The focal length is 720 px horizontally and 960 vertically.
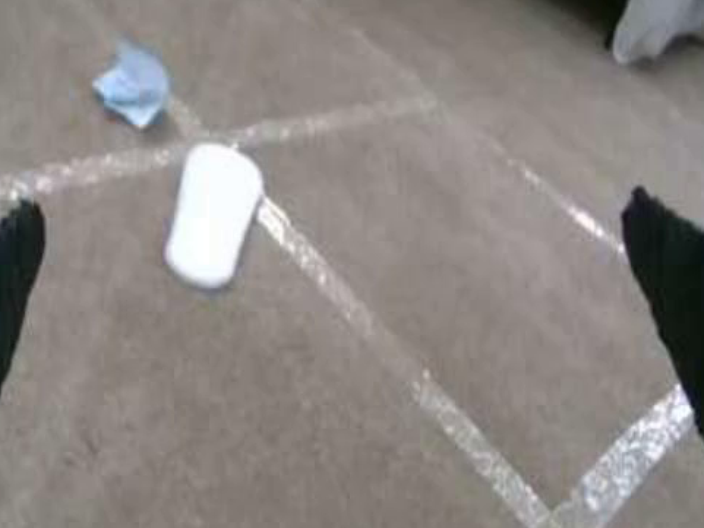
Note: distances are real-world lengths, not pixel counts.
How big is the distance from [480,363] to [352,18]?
0.91 metres

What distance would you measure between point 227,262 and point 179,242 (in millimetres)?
62

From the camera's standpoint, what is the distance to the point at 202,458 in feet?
2.15

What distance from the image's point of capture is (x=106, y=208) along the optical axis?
0.85 meters

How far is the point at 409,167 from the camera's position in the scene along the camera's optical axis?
121.5 cm

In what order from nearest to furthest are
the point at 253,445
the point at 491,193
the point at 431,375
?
the point at 253,445
the point at 431,375
the point at 491,193

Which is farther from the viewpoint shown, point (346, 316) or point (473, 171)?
point (473, 171)

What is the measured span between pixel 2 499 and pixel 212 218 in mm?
411

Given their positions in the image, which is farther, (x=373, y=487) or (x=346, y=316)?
(x=346, y=316)

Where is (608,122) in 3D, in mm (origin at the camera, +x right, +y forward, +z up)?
(603, 1749, 256)

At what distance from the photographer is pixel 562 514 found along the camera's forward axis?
783 mm

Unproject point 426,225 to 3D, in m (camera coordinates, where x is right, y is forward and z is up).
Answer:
(0.111, 1.103, 0.045)

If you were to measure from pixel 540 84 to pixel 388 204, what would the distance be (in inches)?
31.88

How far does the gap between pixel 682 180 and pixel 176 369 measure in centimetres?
132.4

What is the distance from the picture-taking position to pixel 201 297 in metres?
0.81

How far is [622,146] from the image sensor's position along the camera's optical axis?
1.67 m

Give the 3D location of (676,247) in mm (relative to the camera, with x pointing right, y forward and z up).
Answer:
(50, 116, 2)

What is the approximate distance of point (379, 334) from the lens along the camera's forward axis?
882 mm

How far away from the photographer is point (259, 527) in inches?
24.84

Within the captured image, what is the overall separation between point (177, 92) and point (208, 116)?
64 millimetres

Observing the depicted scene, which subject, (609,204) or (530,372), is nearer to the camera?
(530,372)

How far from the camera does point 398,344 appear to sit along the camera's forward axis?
2.892 feet

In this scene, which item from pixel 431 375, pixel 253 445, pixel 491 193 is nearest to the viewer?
pixel 253 445
